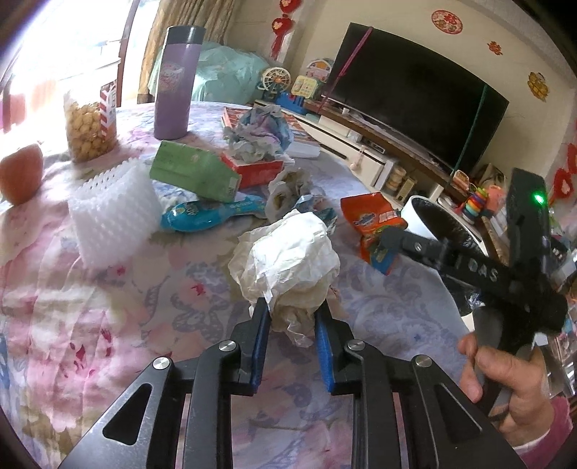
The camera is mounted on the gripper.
### What distance separates the crumpled white paper wad @ (288, 256) from the camera (cm)?
roughly 10.3 centimeters

### Now determine: the lilac flask @ (177, 83) or the teal wrapper @ (213, 214), which is farther from the camera?
the lilac flask

### Could you figure out which of the white foam sleeve @ (115, 213) and the white bin @ (414, 216) is farther away?
the white bin

### Check which of the green carton @ (194, 173) and the orange snack bag @ (375, 227) is farther from the camera.
the orange snack bag

